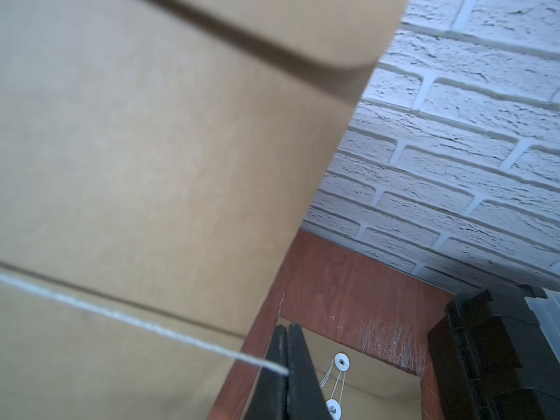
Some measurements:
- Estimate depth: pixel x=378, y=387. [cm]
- 35.7 centimeters, roughly.
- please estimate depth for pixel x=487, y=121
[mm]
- 296 millimeters, roughly.
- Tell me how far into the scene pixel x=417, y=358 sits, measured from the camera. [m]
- Looks like 0.391 meters.
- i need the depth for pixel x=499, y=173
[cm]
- I'd estimate 32.6 centimeters.
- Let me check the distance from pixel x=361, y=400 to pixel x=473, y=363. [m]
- Approximately 0.159 meters.
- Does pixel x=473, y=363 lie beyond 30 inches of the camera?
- no
